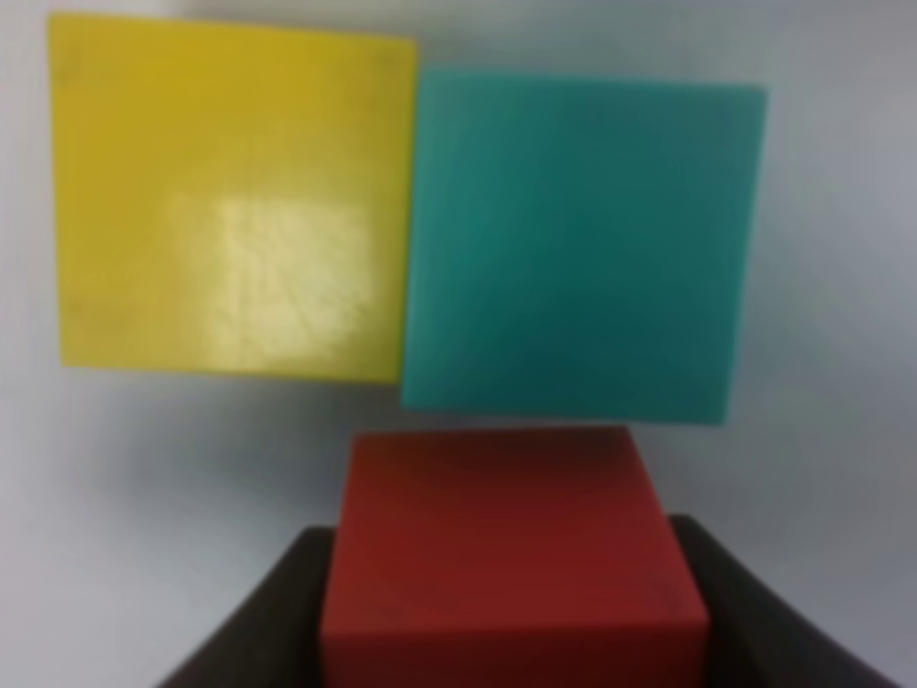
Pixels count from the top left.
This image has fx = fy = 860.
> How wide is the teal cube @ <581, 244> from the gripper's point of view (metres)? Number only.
0.037
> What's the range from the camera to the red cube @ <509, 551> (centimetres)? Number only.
10.0
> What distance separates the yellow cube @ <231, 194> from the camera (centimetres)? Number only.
9.6
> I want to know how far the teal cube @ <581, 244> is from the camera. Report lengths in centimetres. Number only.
9.4
